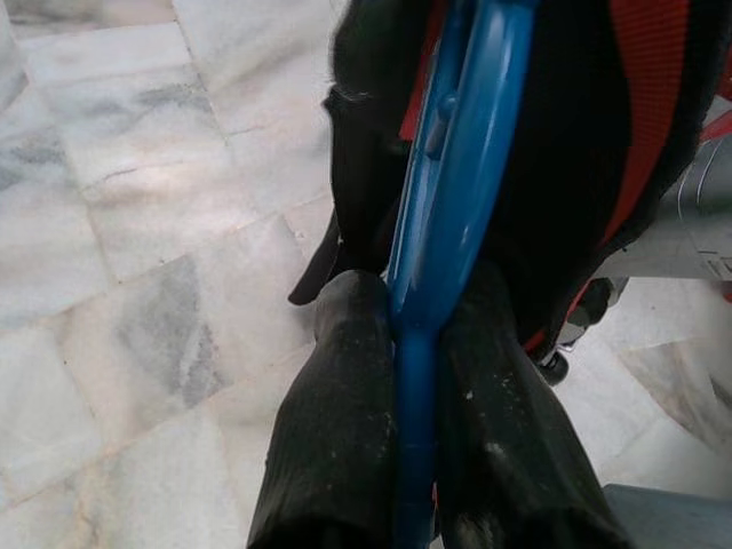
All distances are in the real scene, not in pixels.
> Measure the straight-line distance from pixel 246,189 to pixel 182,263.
0.186 m.
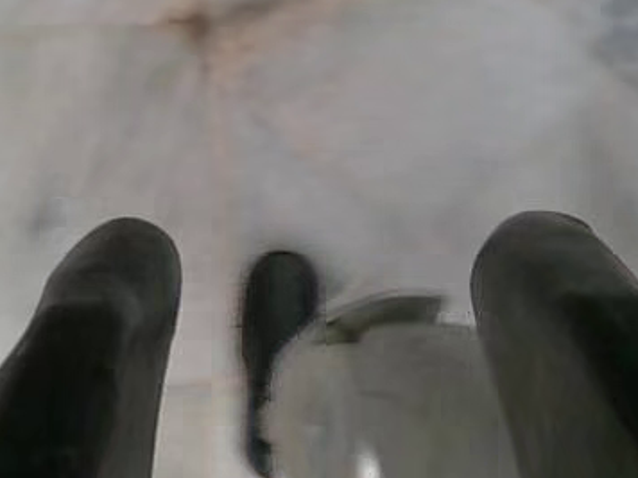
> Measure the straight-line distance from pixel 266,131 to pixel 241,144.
0.025 m.
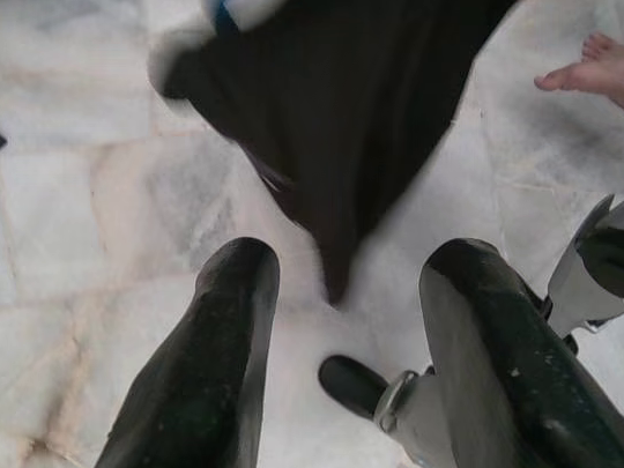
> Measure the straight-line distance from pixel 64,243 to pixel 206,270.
0.759 m.
